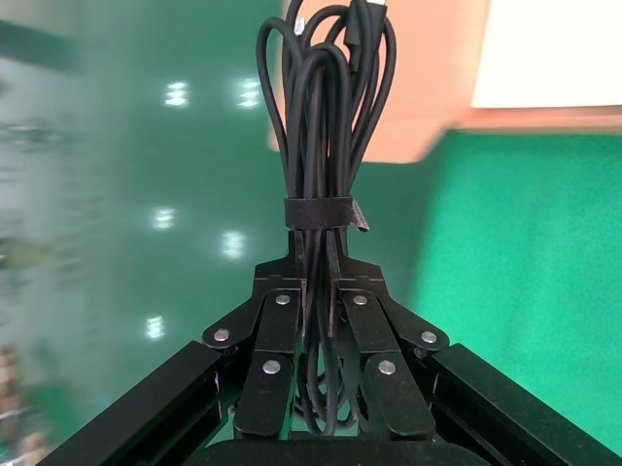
- i need the depth for point [420, 305]
- 442 mm.
- Measure the straight-line distance from point [172, 378] to point [439, 266].
- 370 mm.
- Say the depth of point [208, 429].
- 99 mm.
- Estimate how far from the lens point [312, 245] is.
- 148 mm.
- How far is point [439, 266] from me, looking through this camera?
- 426 mm.
- Could you estimate how far point [321, 73] is from the camera?
- 139 mm.
- How far off is point [530, 254] from whoever took this picture?
- 373 mm.
